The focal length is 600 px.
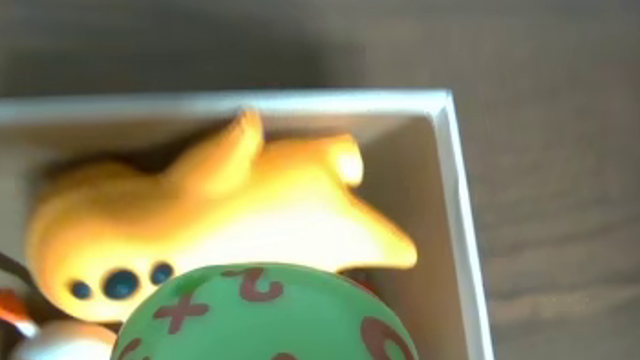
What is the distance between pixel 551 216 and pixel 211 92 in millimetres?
221

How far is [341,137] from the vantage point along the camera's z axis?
0.256 metres

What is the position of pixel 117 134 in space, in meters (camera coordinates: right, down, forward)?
(-0.074, -0.017, 0.214)

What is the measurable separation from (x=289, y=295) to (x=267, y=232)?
0.151 m

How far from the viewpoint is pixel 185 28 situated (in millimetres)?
313

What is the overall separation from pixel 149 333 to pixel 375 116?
178 millimetres

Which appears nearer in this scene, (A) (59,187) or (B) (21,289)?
(A) (59,187)

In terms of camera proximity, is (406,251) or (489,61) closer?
(406,251)

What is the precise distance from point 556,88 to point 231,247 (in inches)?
10.67

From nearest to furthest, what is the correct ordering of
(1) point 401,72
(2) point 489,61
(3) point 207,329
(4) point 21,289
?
(3) point 207,329 < (4) point 21,289 < (1) point 401,72 < (2) point 489,61

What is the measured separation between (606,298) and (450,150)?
0.706 feet

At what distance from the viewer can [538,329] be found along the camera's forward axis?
36.1cm

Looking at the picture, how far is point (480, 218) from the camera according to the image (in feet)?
1.186

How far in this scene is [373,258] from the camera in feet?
0.776

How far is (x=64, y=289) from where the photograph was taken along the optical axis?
0.206m

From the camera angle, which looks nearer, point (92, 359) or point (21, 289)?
point (92, 359)

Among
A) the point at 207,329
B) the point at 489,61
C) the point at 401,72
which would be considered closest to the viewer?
the point at 207,329

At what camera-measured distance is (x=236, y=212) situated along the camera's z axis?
22.2cm

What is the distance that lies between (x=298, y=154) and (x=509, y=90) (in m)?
0.198

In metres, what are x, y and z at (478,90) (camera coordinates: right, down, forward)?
(0.094, -0.053, 0.379)

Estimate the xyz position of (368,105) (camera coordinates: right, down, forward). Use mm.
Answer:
(18, -28, 233)

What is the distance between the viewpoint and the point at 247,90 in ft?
1.047

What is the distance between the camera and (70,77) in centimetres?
28.4
